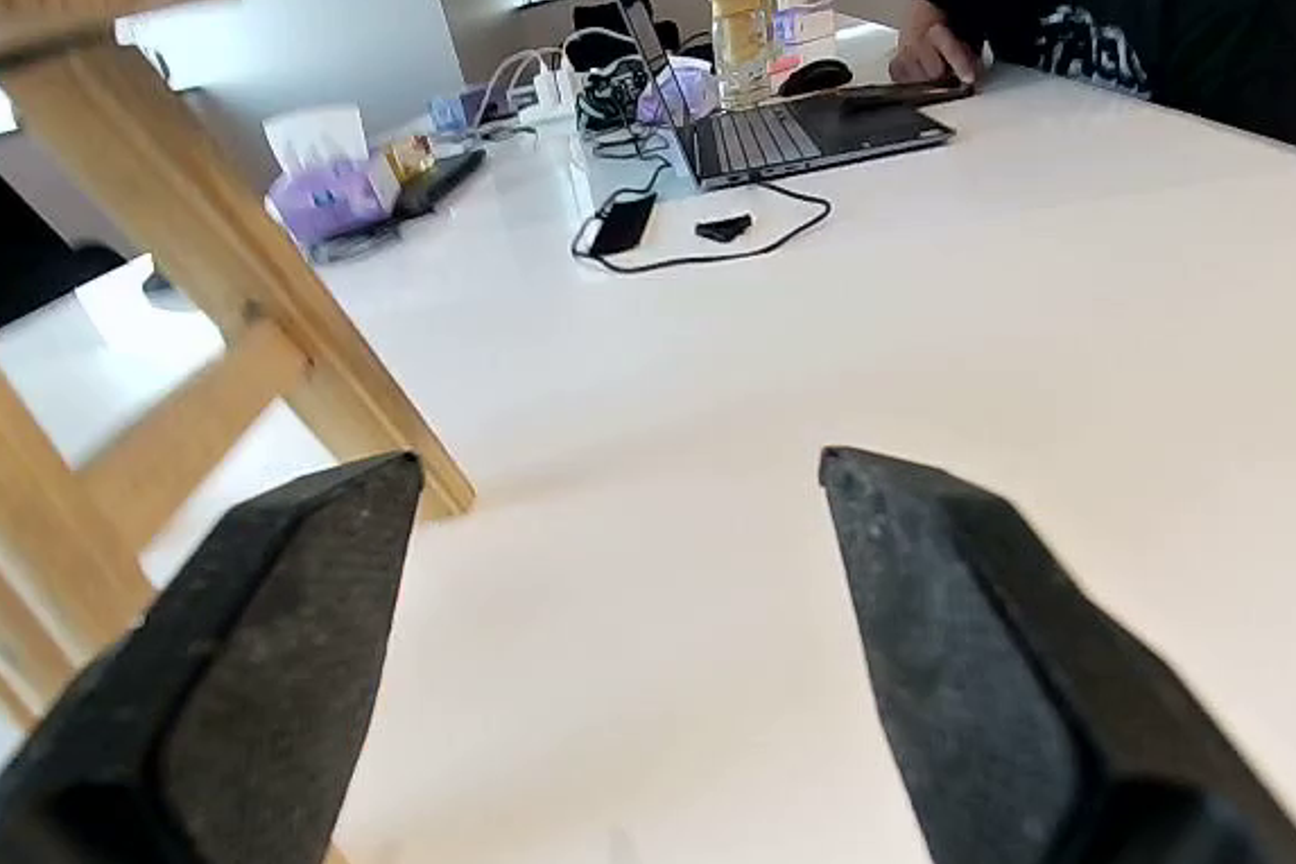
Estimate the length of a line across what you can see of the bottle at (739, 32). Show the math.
Actual size ≈ 7.7 cm
Endpoints: (713, 34), (771, 31)
Size in pixels = sqrt((771 - 713)^2 + (34 - 31)^2) = 58 px
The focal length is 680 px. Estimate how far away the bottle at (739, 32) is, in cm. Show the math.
Depth = focal length * actual size / size in pixels = 680 * 7.7 / 58 = 90.3 cm
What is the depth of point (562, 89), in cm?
118.2
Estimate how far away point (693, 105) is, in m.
0.925
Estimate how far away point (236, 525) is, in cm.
7.1
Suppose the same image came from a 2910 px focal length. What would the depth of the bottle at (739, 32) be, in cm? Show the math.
Depth = focal length * actual size / size in pixels = 2910 * 7.7 / 58 = 386.3 cm
